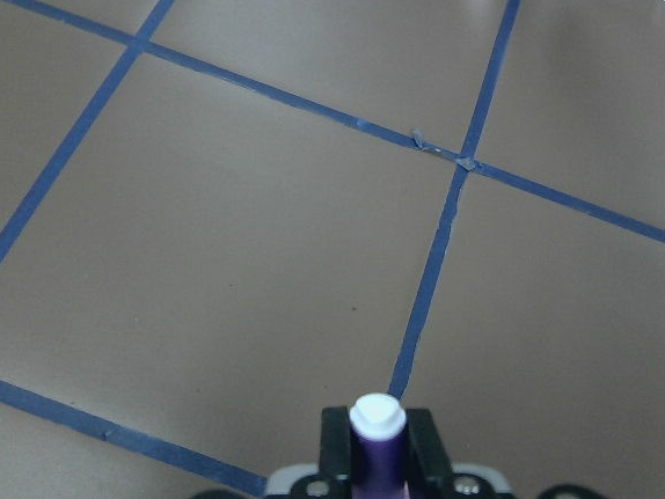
The spot at x=426, y=9 is at a depth of 16.8 in.
The spot at x=128, y=484 is at a depth of 10.8 in.
The spot at x=168, y=360 is at a depth of 11.9 in.
